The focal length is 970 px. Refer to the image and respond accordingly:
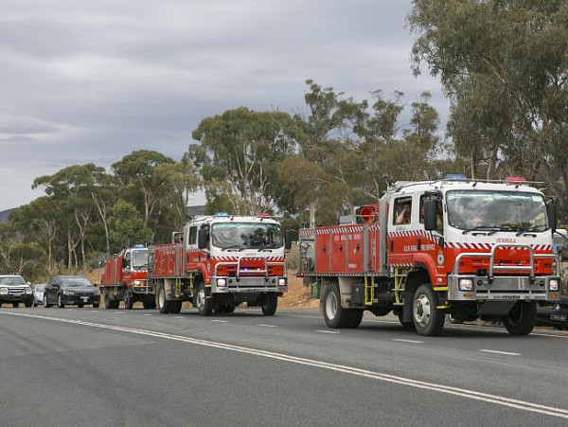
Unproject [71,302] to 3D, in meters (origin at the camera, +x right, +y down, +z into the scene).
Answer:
(-9.35, 3.91, 42.53)

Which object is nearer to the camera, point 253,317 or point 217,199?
point 253,317

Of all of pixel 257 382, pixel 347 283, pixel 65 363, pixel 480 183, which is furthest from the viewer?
pixel 347 283

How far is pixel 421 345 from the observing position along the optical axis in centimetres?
1534

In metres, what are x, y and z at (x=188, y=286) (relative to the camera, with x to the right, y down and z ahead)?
(-2.90, 2.22, 29.48)

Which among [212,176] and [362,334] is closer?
[362,334]

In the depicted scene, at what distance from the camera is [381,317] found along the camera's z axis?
27609 millimetres

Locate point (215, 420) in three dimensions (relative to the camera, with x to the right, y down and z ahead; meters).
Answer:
(-0.59, 1.77, 8.24)

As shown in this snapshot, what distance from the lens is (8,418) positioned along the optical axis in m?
8.61

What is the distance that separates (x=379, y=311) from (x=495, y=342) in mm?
4360

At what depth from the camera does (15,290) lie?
45.9 meters

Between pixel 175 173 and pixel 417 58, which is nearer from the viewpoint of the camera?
pixel 417 58

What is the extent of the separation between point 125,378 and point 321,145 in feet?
198

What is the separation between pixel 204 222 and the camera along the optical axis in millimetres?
26688

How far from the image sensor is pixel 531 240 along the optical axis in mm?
16766

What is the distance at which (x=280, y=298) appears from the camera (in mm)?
46344

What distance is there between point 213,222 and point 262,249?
154 centimetres

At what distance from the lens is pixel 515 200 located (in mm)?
17078

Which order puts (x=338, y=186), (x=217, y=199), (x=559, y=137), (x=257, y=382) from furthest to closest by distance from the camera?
(x=217, y=199), (x=338, y=186), (x=559, y=137), (x=257, y=382)

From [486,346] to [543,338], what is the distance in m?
2.30

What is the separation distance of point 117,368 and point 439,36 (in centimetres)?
2477

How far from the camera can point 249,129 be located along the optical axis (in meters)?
69.6

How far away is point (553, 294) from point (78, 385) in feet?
30.1
